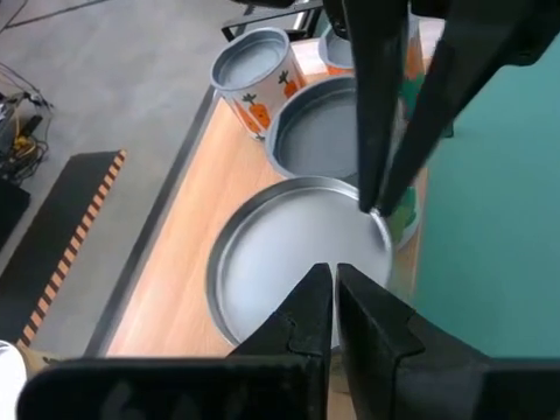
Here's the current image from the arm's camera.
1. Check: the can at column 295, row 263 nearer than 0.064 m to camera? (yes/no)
No
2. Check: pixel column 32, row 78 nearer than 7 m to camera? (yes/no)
Yes
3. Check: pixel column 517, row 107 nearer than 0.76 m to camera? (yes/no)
Yes
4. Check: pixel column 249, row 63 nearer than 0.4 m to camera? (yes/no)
Yes
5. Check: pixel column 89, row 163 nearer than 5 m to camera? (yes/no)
Yes
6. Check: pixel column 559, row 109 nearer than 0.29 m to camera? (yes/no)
No
